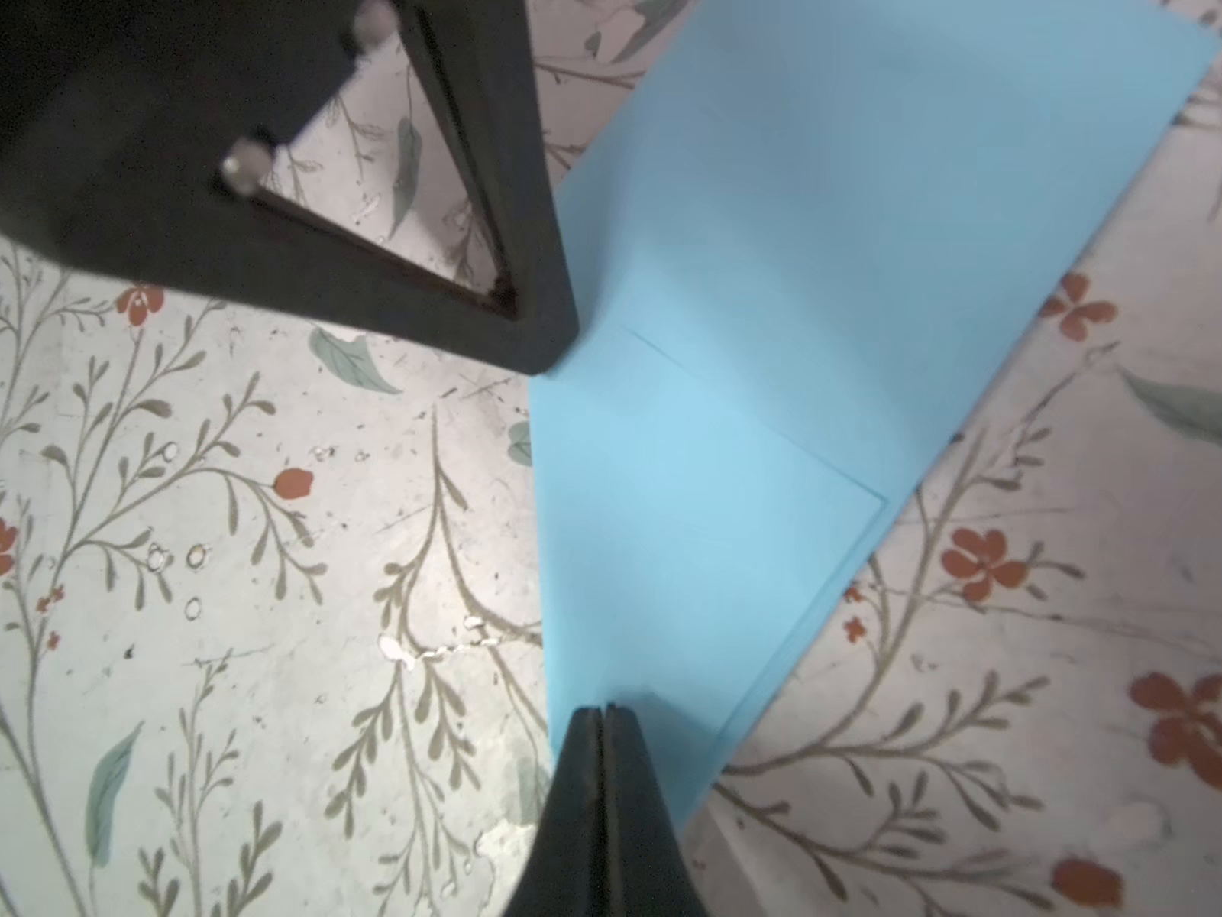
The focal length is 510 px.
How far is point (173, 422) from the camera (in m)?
0.138
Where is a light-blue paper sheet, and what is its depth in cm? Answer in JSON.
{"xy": [842, 192], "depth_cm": 11.2}
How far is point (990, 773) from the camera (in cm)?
8.6
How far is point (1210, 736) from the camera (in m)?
0.081
